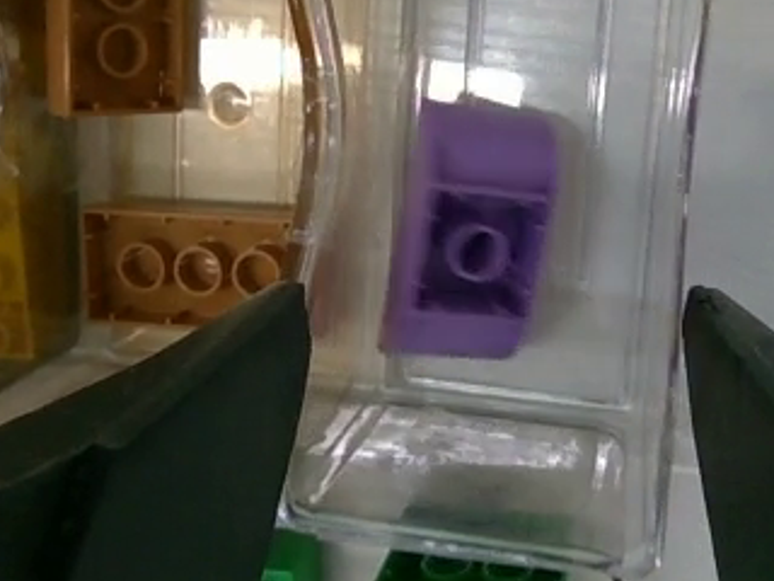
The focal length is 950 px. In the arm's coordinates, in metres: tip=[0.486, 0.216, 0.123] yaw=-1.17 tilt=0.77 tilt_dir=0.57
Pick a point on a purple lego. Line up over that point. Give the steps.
Purple lego: at (468, 255)
Going straight down, the gripper lands at: (556, 232)
Error right in the picture ≈ -0.021 m
Error up in the picture ≈ -0.005 m
Picture right, in the arm's axes = (cos(yaw), sin(yaw)) = (cos(-1.17), sin(-1.17)) = (0.390, -0.921)
Picture up, in the arm's axes = (-sin(yaw), cos(yaw)) = (0.921, 0.390)
Move = error right * picture right + error up * picture up = -0.021 * (0.390, -0.921) + (-0.005) * (0.921, 0.390) = (-0.013, 0.017) m
Goal = tip + move = (0.486, 0.216) + (-0.013, 0.017) = (0.473, 0.233) m
Length of the move = sqrt((-0.013)^2 + 0.017^2) = 0.021 m
Lined up before moving (within 0.02 m)? 0.021 >= 0.02, so no
